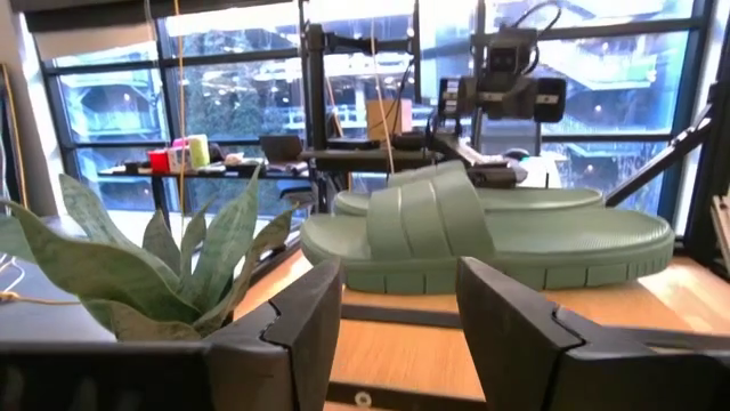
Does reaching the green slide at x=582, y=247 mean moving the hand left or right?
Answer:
Right
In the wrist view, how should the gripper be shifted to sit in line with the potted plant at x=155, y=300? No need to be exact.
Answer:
Left 6 inches; down 3 inches
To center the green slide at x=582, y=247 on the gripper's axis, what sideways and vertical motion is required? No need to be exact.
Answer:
Right 5 inches; down 2 inches
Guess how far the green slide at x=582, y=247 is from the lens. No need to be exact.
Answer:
9 inches
